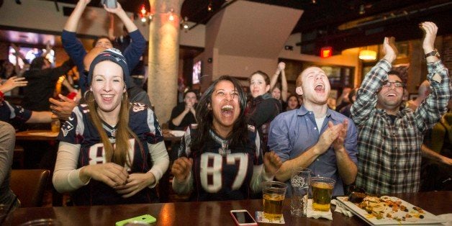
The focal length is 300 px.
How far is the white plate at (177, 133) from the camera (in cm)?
428.5
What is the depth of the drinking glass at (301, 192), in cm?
140.2
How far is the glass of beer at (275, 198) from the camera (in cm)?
131.0
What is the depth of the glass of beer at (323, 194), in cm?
138.5
